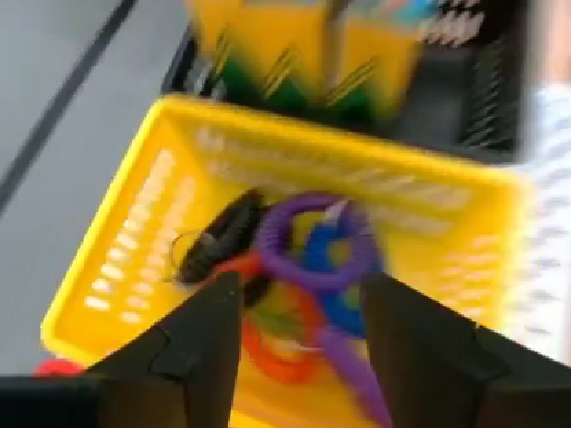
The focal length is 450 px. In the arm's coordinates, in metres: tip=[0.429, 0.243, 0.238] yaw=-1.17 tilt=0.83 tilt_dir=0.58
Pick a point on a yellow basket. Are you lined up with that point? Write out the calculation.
Yellow basket: pixel (150, 240)
Spot straight below the gripper: (323, 340)
Error right in the image ~ -0.077 m
Error up in the image ~ 0.049 m
Image right, in the arm's axes = (cos(yaw), sin(yaw)) = (cos(-1.17), sin(-1.17)) = (0.390, -0.921)
Image up, in the arm's axes = (-sin(yaw), cos(yaw)) = (0.921, 0.390)
Move = error right * image right + error up * image up = -0.077 * (0.390, -0.921) + 0.049 * (0.921, 0.390) = (0.015, 0.090) m
Target = tip + move = (0.429, 0.243) + (0.015, 0.090) = (0.444, 0.333) m
Length of the move = sqrt(0.015**2 + 0.090**2) = 0.091 m
Lined up (within 0.02 m)? 0.091 >= 0.02, so no
